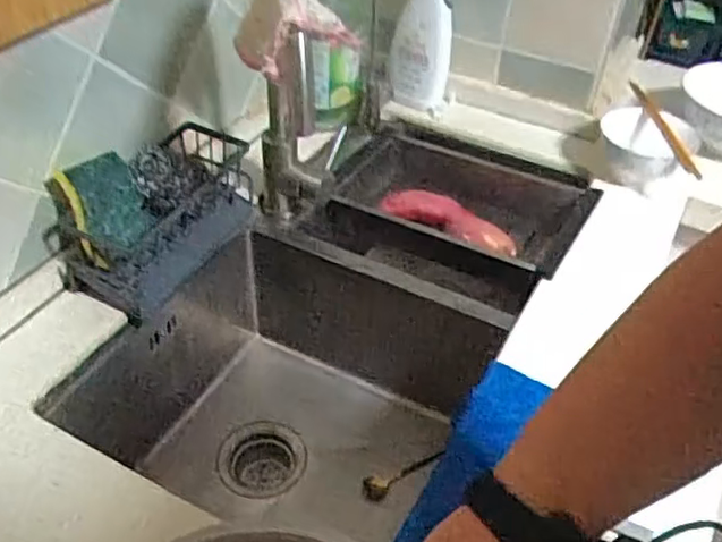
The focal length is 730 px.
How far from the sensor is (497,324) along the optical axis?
84.2 cm

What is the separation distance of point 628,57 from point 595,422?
1029 mm

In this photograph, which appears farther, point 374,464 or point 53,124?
point 374,464

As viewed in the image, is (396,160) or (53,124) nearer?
(53,124)

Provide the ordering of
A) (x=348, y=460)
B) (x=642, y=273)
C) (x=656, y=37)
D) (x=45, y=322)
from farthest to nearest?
(x=656, y=37)
(x=642, y=273)
(x=348, y=460)
(x=45, y=322)

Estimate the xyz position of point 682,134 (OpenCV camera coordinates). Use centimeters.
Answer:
(44.2, -18.8, 100.8)

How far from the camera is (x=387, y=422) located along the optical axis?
37.39 inches

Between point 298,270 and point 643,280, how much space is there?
500 mm

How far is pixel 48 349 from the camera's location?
75.2cm

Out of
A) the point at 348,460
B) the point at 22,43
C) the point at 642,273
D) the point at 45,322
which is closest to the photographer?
the point at 22,43

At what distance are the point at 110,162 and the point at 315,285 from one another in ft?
0.979

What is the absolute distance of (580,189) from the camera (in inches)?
39.48

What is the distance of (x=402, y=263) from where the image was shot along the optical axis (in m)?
0.971

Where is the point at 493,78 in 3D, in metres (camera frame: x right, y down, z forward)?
(0.210, -0.305, 1.163)

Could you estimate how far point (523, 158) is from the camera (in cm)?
107.6

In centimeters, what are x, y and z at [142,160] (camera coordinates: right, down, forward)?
(-24.4, -12.3, 81.8)

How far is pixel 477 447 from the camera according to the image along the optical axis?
71.2cm

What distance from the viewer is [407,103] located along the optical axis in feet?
3.787

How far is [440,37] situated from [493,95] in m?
0.151

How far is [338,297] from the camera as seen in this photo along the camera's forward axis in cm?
94.2

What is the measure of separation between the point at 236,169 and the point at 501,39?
47.4cm

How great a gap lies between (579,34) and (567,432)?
861 mm
